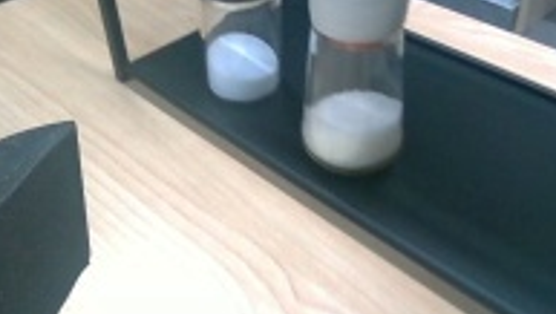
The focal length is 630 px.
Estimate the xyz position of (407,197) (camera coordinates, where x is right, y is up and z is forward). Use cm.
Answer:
(8.1, -2.5, 39.2)

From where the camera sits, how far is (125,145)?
0.458 meters

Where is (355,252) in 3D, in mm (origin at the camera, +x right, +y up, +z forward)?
(47, -56, 377)

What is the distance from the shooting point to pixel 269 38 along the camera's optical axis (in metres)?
0.455

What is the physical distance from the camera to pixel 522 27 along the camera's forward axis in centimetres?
191.4

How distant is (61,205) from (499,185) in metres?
0.354

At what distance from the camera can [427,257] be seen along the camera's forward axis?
0.354m

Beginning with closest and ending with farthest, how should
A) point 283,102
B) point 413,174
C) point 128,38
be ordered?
point 413,174 → point 283,102 → point 128,38

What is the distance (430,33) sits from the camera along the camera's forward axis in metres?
0.572

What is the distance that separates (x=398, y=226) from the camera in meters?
0.372

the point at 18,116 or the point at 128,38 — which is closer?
the point at 18,116

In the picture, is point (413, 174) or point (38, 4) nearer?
point (413, 174)

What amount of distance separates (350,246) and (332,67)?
0.353ft

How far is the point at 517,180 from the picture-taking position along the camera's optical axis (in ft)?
1.319

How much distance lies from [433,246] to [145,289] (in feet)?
0.540

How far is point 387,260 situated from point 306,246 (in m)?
0.049

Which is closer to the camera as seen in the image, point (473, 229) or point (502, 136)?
point (473, 229)

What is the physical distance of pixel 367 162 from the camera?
0.405 meters

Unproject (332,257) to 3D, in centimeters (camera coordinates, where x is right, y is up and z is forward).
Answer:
(3.3, -5.9, 37.5)

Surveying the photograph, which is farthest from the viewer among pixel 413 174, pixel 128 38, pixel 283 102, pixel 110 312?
pixel 128 38

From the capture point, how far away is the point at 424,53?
0.518 metres

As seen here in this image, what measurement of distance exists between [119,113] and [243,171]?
0.119 m
